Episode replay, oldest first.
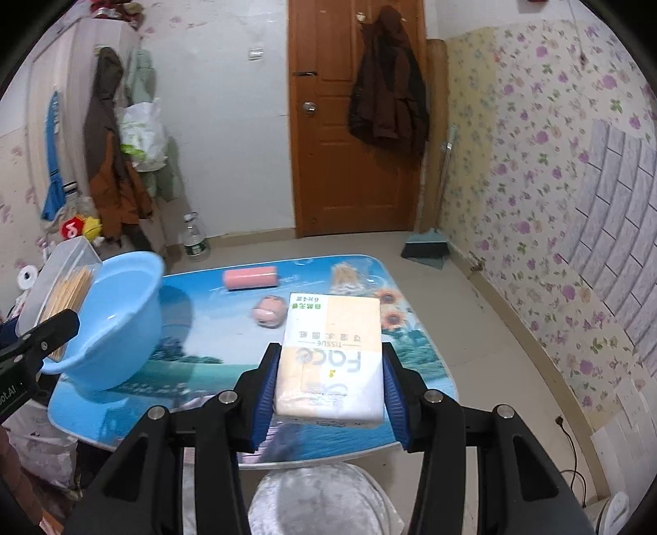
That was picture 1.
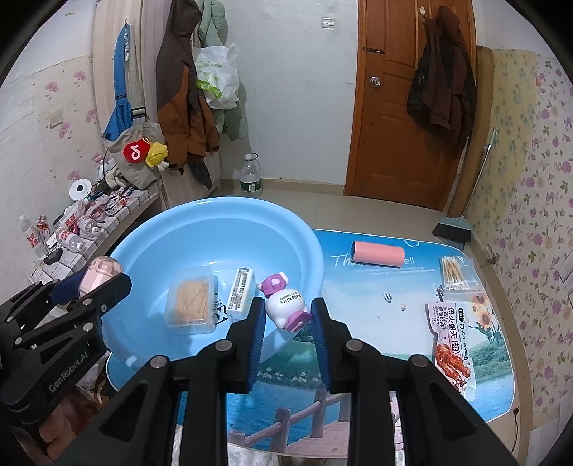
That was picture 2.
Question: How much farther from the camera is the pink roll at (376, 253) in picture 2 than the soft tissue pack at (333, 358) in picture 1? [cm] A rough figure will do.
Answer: 22 cm.

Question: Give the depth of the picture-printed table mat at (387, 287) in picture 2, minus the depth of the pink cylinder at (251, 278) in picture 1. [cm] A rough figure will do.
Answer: -9 cm.

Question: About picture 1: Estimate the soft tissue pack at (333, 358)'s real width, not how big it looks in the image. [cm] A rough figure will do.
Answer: 4 cm.

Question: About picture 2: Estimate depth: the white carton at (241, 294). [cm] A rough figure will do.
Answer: 23 cm.

